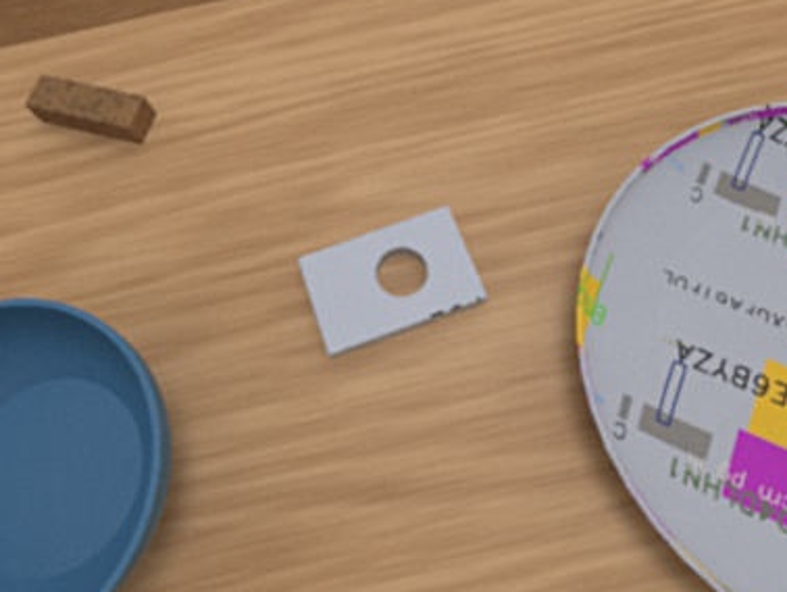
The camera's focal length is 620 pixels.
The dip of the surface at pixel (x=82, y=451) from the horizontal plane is 0°.
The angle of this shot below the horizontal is 74°.
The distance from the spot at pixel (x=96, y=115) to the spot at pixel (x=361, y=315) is 181 mm.
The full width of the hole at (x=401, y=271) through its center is 25 mm.
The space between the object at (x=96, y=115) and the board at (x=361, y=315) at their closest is 118 mm.
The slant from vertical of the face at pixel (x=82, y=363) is 47°.
